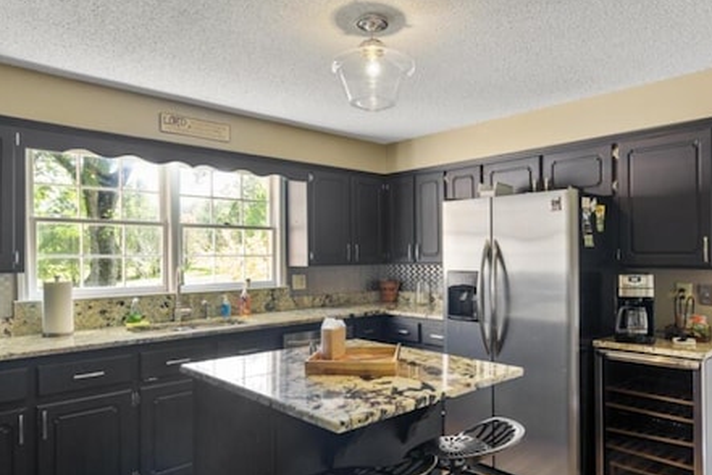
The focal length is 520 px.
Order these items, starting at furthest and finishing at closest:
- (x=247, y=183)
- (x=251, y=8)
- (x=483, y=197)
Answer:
(x=247, y=183) > (x=483, y=197) > (x=251, y=8)

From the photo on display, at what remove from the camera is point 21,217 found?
3.10m

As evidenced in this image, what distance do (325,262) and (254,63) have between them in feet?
6.47

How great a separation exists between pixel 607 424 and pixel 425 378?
181 centimetres

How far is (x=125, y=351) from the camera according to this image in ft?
9.97

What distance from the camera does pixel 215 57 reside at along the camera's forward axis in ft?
9.44

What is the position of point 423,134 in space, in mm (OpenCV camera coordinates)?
(620, -919, 4707)

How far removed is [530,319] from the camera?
10.3 feet

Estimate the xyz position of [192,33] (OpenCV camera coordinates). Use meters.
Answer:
(-0.77, -0.97, 2.58)

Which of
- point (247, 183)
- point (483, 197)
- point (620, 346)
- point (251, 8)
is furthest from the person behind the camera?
point (247, 183)

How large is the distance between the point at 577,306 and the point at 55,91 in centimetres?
333

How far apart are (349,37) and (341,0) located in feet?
1.25

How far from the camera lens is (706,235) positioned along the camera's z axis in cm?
290

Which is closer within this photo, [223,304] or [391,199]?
[223,304]

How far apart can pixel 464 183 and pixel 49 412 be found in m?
3.27

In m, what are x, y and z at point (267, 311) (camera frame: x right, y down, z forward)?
(-0.73, 0.62, 4.37)

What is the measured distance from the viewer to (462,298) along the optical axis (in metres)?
3.61

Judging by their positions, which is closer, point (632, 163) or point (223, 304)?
point (632, 163)

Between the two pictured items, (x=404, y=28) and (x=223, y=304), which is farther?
(x=223, y=304)

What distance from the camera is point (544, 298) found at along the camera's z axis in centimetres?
308

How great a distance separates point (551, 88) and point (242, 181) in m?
2.49

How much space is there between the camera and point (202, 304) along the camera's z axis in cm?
400

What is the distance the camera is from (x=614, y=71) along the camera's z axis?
3.01 metres
